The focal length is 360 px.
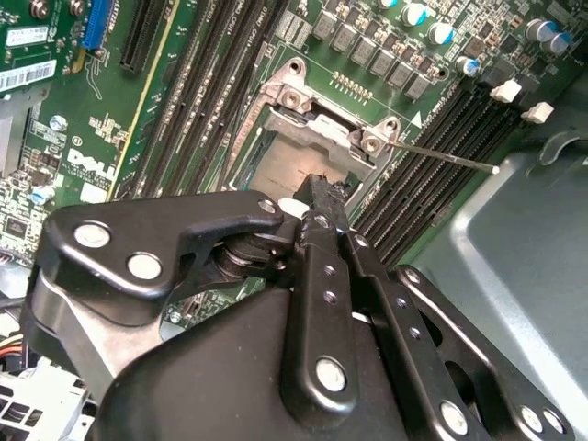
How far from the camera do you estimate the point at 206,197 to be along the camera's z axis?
0.099m

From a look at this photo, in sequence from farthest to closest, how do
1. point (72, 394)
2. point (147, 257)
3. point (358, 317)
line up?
point (72, 394) → point (358, 317) → point (147, 257)

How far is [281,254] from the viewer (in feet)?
0.371

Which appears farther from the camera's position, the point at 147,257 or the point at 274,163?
the point at 274,163

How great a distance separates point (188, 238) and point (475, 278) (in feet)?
0.490

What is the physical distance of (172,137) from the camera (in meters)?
0.185

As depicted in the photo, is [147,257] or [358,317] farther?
[358,317]

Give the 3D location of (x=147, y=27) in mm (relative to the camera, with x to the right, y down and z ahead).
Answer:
(-63, -83, 155)

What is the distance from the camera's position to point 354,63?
169mm

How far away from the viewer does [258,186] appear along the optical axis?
0.193 m

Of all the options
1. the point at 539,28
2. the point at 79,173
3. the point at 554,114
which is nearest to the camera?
the point at 539,28

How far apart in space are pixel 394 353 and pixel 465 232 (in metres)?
0.146

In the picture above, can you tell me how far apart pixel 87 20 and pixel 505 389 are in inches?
7.69

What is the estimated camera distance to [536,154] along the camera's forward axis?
0.181 m

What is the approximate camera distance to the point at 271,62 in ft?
0.555

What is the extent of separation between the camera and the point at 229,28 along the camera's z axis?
0.529ft

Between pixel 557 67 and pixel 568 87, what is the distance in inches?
0.49

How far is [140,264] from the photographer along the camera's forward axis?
0.223 feet

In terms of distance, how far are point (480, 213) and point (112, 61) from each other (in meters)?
0.204

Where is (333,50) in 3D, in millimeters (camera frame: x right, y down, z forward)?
(19, -77, 166)

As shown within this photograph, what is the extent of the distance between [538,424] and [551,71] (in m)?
0.162

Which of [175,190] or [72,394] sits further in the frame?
[72,394]

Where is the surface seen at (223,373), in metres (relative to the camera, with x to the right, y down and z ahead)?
(-0.012, 0.026, 0.061)
